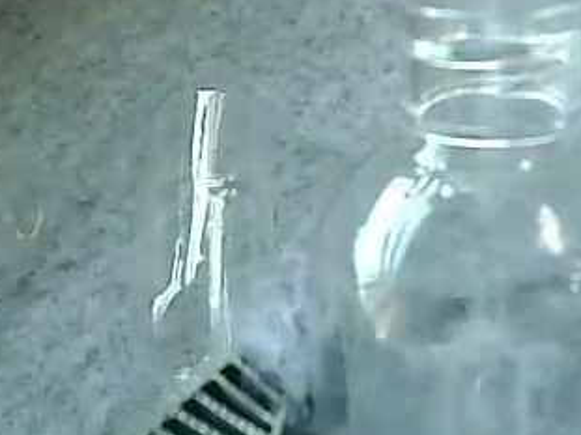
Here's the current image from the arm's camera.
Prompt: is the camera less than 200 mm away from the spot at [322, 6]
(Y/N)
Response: N

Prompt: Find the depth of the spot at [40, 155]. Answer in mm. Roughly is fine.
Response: 345 mm

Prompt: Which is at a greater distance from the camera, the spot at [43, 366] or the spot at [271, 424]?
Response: the spot at [43, 366]

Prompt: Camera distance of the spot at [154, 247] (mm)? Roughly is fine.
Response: 295 mm

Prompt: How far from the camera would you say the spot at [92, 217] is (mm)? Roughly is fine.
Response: 313 mm

